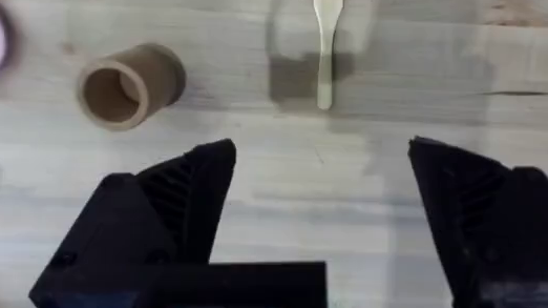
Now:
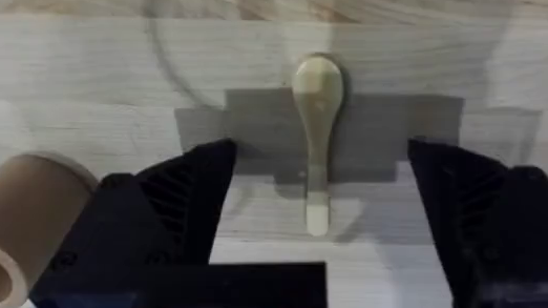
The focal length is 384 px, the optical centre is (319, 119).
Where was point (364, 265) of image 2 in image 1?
[354, 138]
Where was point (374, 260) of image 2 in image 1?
[361, 134]
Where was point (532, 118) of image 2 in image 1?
[457, 24]
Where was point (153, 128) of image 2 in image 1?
[225, 28]
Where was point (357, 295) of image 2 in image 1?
[349, 166]
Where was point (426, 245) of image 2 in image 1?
[396, 121]
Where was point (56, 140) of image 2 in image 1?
[162, 35]
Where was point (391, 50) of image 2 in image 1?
out of view
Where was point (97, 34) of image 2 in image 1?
out of view
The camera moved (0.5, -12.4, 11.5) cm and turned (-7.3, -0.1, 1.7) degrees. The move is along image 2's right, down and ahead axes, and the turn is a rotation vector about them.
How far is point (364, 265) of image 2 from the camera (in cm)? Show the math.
In image 1: (354, 138)
Lens distortion: small
With the camera's turn undone = (354, 138) rotated by (7.3, 0.1, -1.7) degrees = (355, 88)
Shift in y = 88 - 265 = -177 px
Pixels from centre = 88 - 119 = -31 px
Depth = (focal length * move down - pixels from centre * move ahead) / shift = (384 * (-12.4) - (-31) * 11.5) / (-177) = (-4761.6 - (-356.5)) / (-177) = -4405.1 / (-177) = 24.9 cm
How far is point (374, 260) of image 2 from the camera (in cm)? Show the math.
In image 1: (361, 134)
Lens distortion: small
With the camera's turn undone = (361, 134) rotated by (7.3, 0.1, -1.7) degrees = (362, 84)
Shift in y = 84 - 260 = -176 px
Pixels from centre = 84 - 119 = -35 px
Depth = (focal length * move down - pixels from centre * move ahead) / shift = (384 * (-12.4) - (-35) * 11.5) / (-176) = (-4761.6 - (-402.5)) / (-176) = -4359.1 / (-176) = 24.8 cm
